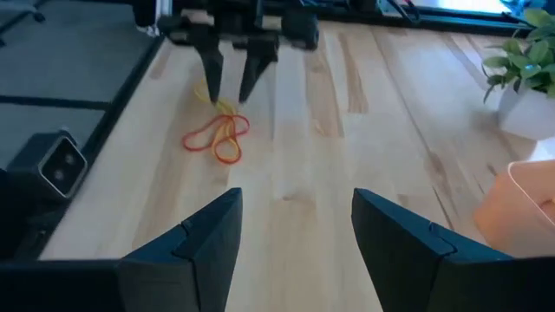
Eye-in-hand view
Input: how far away is the spot at pixel [512, 214] from the camera in this shot
Output: 23.6 cm.
Input: From the camera's point of view, how much farther is the spot at pixel [522, 29] than the spot at pixel [287, 296]?
Output: 34.2 cm.
Input: Tell me the distance from the camera to the spot at pixel [384, 134].
Output: 35.4 cm.
Input: Which sits closer to the camera, the spot at pixel [271, 93] or the spot at pixel [354, 157], in this frame?
Output: The spot at pixel [354, 157].
Input: Find out if the spot at pixel [22, 159] is farther than 10 cm from the camera
True or false?
Output: True.
